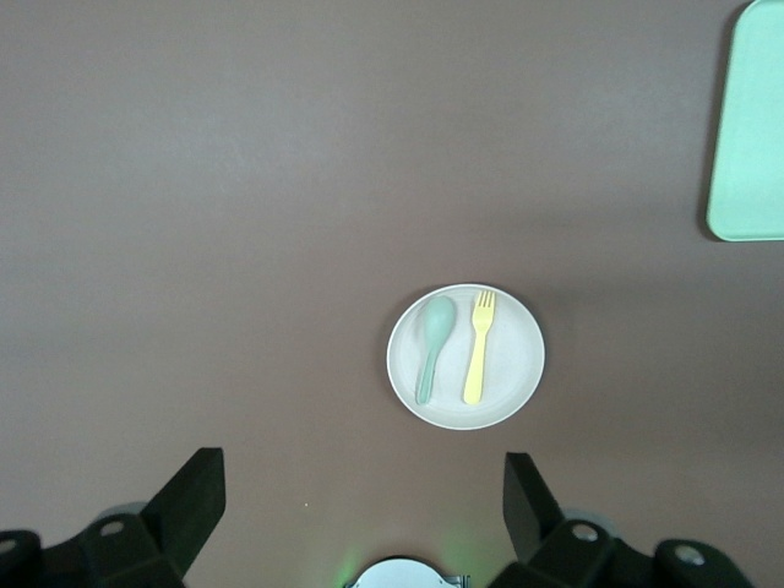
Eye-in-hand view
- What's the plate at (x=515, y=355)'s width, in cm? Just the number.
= 20.5
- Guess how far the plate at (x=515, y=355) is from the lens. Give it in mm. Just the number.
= 624
